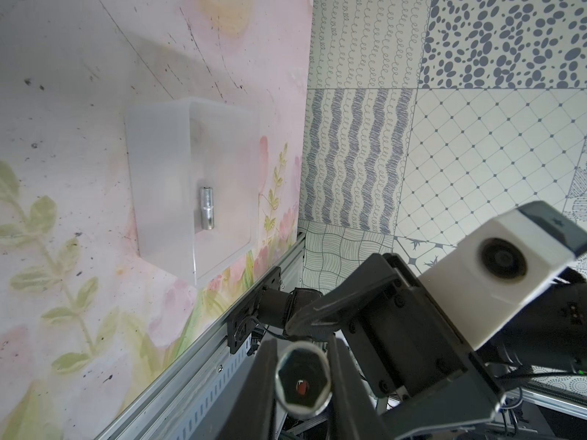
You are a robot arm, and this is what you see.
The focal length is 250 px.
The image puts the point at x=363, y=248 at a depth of 730 millimeters.
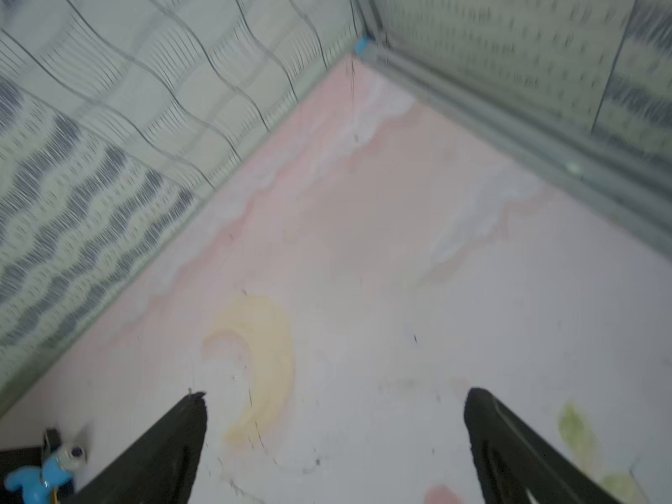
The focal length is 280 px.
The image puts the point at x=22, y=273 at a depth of 421 millimeters.
